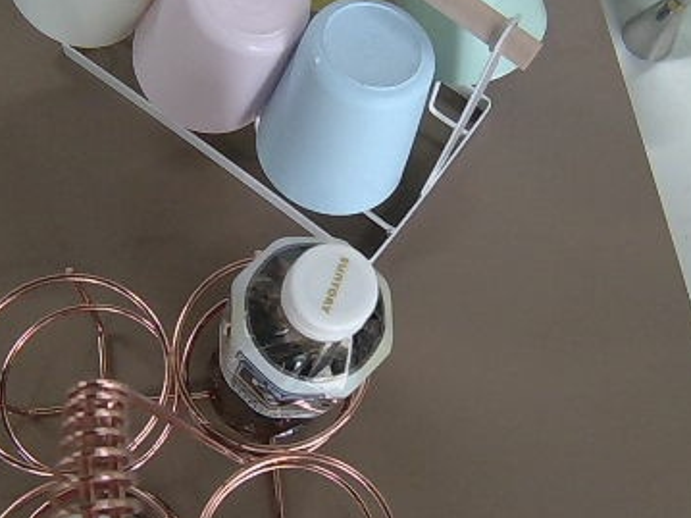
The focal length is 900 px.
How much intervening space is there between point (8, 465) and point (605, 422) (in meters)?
0.330

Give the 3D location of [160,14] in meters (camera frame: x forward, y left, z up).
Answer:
(0.373, 0.076, 0.101)

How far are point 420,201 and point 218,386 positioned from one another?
161 millimetres

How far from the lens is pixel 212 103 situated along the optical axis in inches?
15.37

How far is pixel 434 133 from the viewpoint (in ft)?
1.761

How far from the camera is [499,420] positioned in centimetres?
50.4

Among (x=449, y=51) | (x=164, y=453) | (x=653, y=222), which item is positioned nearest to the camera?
(x=449, y=51)

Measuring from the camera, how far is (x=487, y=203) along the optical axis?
541mm

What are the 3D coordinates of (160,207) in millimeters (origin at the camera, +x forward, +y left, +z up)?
(520, 108, 30)

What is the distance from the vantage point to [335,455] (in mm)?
489

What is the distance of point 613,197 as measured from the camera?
1.803ft

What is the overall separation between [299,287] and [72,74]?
0.283 meters

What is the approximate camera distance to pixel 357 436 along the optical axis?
1.620ft

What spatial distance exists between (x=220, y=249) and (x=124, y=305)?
0.063m

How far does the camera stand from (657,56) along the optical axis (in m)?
0.671

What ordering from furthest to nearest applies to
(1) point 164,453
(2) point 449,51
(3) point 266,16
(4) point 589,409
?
(4) point 589,409, (1) point 164,453, (2) point 449,51, (3) point 266,16

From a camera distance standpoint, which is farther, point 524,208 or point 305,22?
point 524,208

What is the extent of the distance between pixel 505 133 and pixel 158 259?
0.223 m

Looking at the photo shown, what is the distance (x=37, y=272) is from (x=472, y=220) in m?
0.254

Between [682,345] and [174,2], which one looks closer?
[174,2]

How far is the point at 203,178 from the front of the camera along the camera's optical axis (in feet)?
1.731

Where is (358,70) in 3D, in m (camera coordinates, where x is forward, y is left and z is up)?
(0.354, -0.005, 0.074)

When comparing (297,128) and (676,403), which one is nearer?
(297,128)
